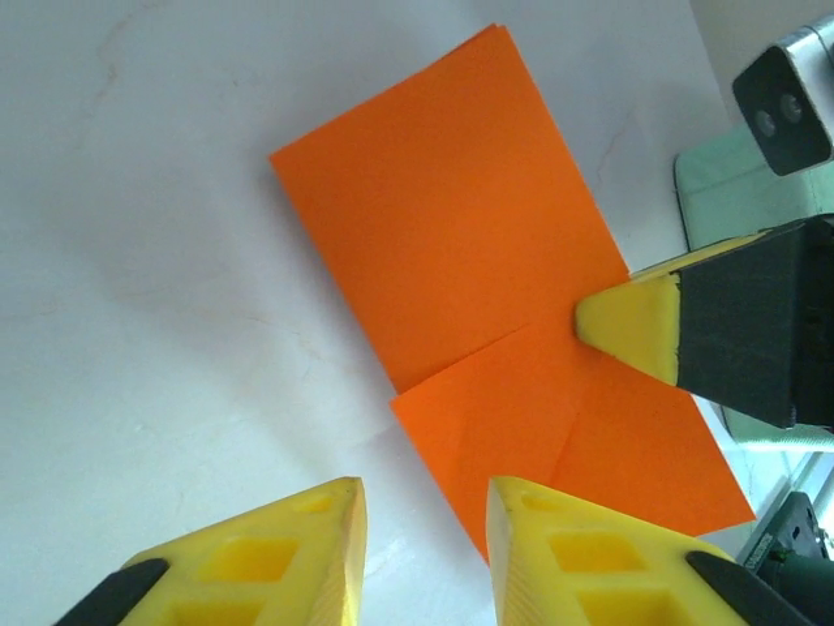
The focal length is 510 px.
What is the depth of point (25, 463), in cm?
14.3
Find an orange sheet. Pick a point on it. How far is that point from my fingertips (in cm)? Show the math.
Where the fingertips would meet: pixel (426, 503), depth ≈ 9.4 cm
Orange sheet: pixel (441, 198), depth ≈ 18.5 cm
Ahead = object depth - fingertip depth = 18.5 - 9.4 = 9.1 cm
Right of the fingertips ≈ 0.7 cm
Down from the fingertips ≈ -7.6 cm
Total distance = sqrt(ahead^2 + right^2 + down^2) = sqrt(9.1^2 + 0.7^2 + (-7.6)^2) = 11.9 cm
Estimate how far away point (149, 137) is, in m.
0.180
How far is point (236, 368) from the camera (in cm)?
18.3
